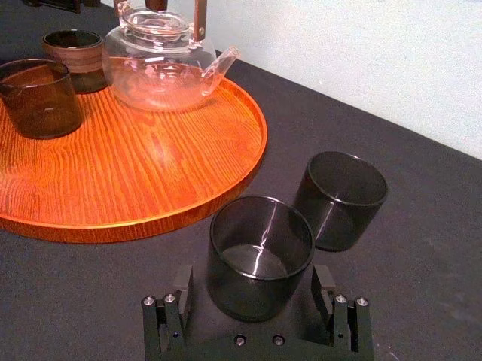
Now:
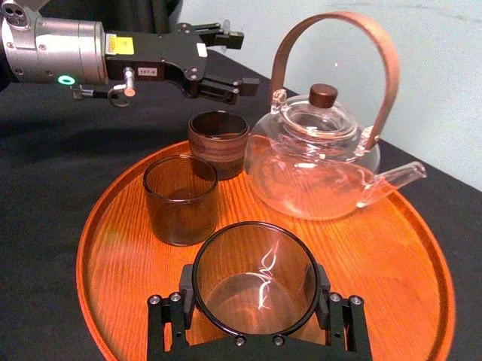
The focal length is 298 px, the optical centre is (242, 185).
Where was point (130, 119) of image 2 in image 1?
out of view
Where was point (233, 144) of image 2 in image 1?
[88, 53]
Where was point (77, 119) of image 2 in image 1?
out of view
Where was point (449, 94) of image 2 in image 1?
[275, 11]
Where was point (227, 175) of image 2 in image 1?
[91, 88]
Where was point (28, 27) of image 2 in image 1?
out of view
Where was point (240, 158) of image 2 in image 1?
[99, 69]
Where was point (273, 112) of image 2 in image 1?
[121, 25]
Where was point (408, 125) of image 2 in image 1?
[254, 43]
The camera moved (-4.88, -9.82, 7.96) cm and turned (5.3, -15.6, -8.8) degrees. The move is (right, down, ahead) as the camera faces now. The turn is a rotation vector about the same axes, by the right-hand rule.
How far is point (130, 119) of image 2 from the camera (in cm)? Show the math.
Same point in image 1: out of view, so can't triangulate
Estimated depth ≈ 47.2 cm
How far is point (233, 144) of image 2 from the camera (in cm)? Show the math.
Same point in image 1: (88, 53)
Lens distortion: small
With the camera's turn undone = (88, 53) rotated by (-5.3, 15.6, 8.8) degrees = (200, 81)
Parallax in y = 81 - 144 = -63 px
Pixels from centre = 81 - 185 = -104 px
Depth = (focal length * move down - pixels from centre * move ahead) / parallax = (298 * (-9.82) - (-104) * 7.96) / (-63) = (-2926.36 - (-827.84)) / (-63) = -2098.52 / (-63) = 33.3 cm
